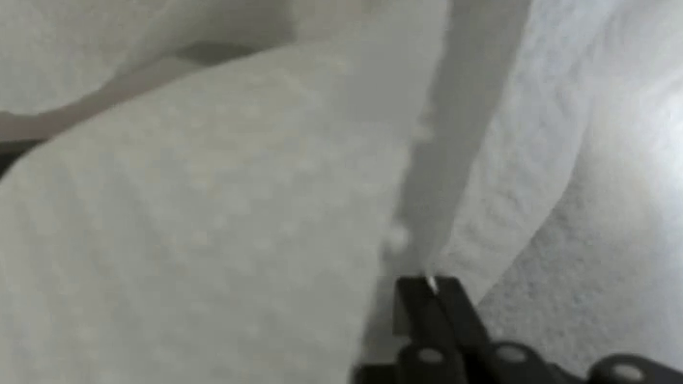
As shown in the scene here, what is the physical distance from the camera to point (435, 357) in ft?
0.413

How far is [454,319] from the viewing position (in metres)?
0.144

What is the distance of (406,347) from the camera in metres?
0.130

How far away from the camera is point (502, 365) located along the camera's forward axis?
0.406 ft

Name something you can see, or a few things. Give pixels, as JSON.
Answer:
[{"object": "paper towel", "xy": [145, 324]}]
